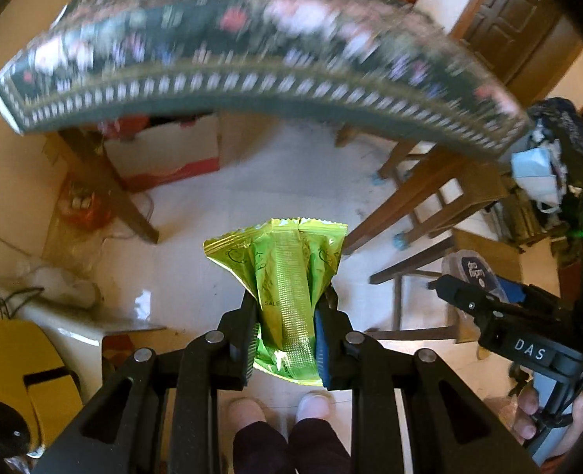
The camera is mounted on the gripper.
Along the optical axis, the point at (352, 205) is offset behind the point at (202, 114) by 338 mm.
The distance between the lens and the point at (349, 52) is 162 mm.
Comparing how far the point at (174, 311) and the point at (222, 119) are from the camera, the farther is the point at (222, 119).
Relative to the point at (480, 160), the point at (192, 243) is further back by 494 mm.
